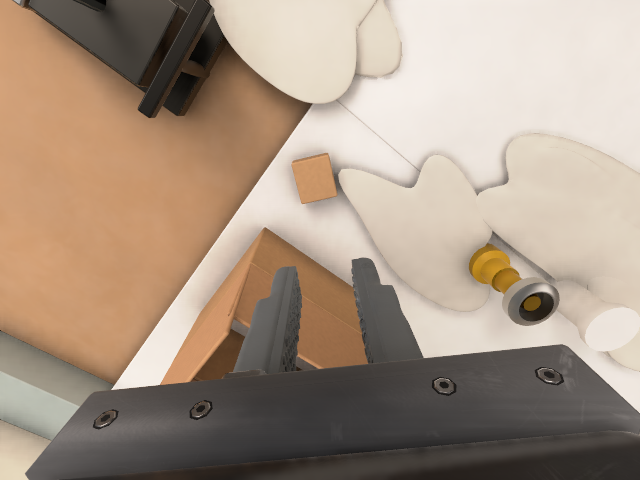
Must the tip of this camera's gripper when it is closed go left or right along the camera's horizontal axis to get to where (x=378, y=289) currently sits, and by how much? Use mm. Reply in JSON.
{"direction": "right", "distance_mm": 20}

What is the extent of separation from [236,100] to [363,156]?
0.146 m

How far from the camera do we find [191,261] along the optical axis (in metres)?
0.404

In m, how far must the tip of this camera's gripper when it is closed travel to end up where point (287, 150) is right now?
0.215

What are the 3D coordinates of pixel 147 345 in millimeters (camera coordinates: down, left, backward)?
(141, 231, -431)

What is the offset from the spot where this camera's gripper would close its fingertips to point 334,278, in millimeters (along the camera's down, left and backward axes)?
(26, -14, -223)

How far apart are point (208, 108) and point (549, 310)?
1.288 feet

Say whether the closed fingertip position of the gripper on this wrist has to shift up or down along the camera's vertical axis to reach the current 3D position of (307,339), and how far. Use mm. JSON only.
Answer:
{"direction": "down", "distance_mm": 57}

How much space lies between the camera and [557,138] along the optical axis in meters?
0.337

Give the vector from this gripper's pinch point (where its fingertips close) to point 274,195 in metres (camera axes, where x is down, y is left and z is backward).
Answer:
(-0.070, 0.054, -0.196)

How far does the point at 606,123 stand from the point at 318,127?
0.985ft

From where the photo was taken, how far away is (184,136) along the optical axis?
13.71 inches

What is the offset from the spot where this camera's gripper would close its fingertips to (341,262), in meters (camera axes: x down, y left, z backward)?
(0.007, -0.023, -0.228)

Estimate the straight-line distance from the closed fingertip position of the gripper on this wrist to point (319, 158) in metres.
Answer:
0.194

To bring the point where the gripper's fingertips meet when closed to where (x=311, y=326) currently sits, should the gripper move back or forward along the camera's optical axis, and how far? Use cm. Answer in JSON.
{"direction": "forward", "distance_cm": 10.6}

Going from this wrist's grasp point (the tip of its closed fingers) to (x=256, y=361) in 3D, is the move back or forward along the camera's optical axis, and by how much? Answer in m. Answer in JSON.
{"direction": "back", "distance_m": 0.066}

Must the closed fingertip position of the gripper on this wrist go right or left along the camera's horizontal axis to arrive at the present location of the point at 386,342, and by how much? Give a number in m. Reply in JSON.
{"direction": "right", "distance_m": 0.017}

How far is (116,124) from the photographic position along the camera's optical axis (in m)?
0.342

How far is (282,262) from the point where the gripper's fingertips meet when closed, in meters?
0.169

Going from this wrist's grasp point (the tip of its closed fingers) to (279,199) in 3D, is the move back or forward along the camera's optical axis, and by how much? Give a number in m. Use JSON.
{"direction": "forward", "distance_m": 0.197}
